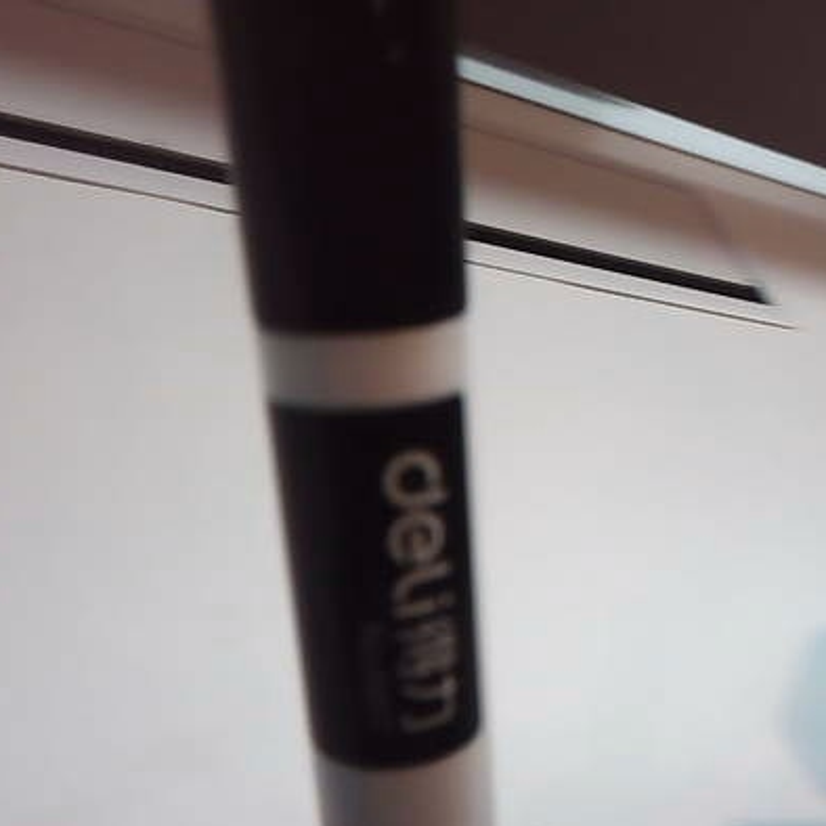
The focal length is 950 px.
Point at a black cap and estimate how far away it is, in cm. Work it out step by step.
Position in the image: (338, 84)
Opposite edges: (236, 168), (458, 158)
Size in pixels = sqrt((458 - 236)**2 + (168 - 158)**2) = 222 px
Physical size ~ 1.3 cm
Depth = focal length * physical size / size in pixels = 950 * 1.3 / 222 = 5.6 cm
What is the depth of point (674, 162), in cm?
54.7
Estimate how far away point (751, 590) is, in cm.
31.3
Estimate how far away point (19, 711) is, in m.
0.184
